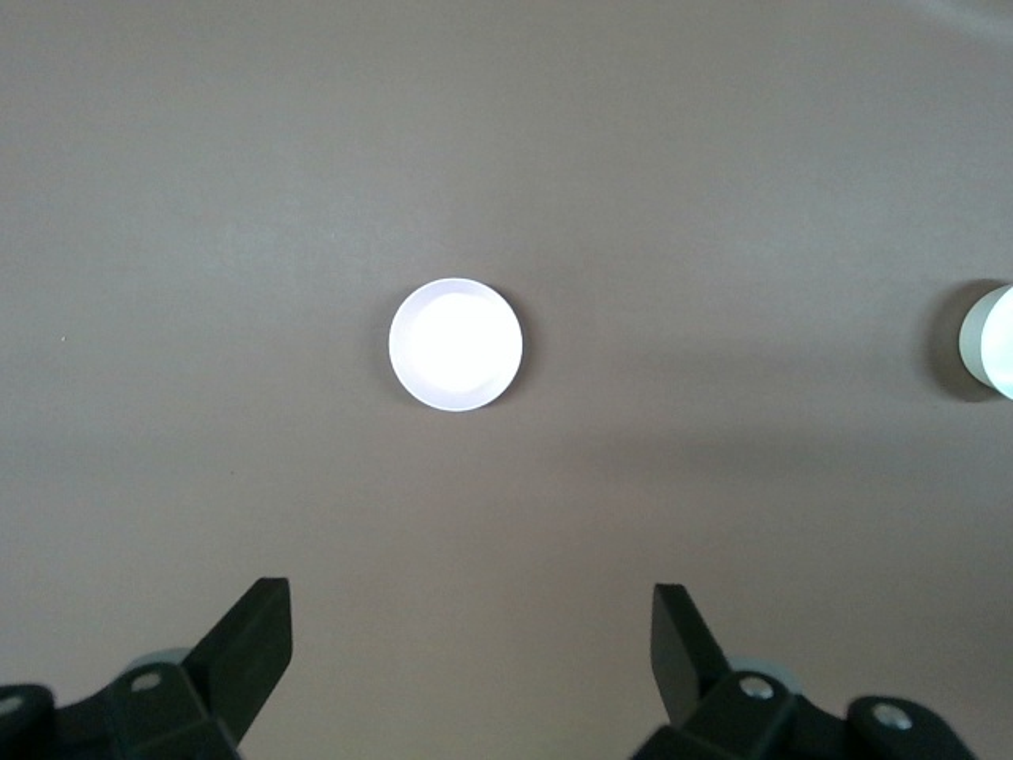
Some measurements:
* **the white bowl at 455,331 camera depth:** 58.6 centimetres
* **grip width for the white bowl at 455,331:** 11.9 centimetres
